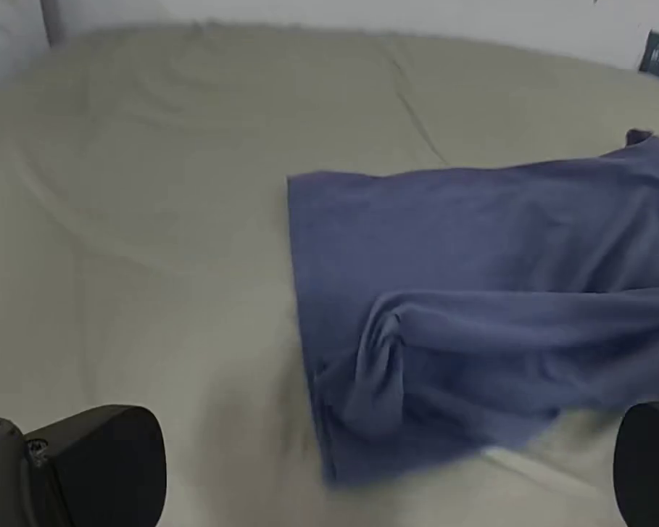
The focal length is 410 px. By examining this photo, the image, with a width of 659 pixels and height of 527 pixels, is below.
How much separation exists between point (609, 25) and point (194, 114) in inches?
43.76

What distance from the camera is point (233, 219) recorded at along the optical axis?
446 mm

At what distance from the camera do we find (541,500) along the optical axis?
21.0cm

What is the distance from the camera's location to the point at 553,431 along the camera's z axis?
0.798ft

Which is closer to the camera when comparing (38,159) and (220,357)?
(220,357)

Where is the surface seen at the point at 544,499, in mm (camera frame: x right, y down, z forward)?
(126, 155, 210)

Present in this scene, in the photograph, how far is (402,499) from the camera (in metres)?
0.222

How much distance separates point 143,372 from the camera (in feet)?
0.982

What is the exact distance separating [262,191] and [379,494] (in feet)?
1.192

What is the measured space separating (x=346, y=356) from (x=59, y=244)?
0.352 metres

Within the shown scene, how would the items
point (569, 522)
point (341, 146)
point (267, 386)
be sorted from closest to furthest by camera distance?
1. point (569, 522)
2. point (267, 386)
3. point (341, 146)

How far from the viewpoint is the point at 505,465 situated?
9.07 inches

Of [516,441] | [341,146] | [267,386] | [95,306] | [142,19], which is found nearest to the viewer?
[516,441]

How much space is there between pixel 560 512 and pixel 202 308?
31.0cm

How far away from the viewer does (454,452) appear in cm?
24.1

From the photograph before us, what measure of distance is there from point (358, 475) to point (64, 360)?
0.823 feet

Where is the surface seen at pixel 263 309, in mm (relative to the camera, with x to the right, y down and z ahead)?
(-56, 39, 348)

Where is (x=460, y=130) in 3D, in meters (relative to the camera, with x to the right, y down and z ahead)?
(0.206, -0.209, 0.605)

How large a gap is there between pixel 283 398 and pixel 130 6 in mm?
1255

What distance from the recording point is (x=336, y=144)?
0.572 metres

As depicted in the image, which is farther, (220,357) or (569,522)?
(220,357)

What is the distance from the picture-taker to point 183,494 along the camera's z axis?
23.0cm

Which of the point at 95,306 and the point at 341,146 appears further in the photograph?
the point at 341,146
